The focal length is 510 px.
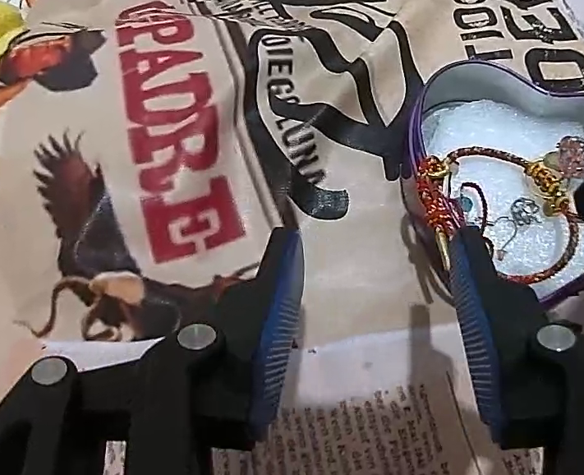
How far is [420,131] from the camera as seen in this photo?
0.559 ft

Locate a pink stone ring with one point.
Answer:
(575, 155)

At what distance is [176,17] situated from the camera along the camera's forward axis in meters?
0.226

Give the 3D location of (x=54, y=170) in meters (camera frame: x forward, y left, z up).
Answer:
(0.181, 0.093, 0.021)

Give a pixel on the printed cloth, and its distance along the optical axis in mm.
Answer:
(181, 96), 197 mm

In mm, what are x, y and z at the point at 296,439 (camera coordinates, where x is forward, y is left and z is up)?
(154, 1, -65)

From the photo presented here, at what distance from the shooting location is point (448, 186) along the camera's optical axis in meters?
0.174

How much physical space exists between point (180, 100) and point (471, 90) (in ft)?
0.390

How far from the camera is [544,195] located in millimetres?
170

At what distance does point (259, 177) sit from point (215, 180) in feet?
0.057

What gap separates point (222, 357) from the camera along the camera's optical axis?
8.7cm

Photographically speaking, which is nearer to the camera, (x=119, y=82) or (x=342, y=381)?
(x=342, y=381)

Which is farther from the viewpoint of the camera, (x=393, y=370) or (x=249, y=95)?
(x=249, y=95)

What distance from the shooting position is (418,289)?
18.3cm

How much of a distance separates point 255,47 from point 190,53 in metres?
0.029

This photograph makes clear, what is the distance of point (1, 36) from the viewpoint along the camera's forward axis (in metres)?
0.313

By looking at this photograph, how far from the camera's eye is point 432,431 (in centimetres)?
15.5

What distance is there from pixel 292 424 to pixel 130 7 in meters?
0.299
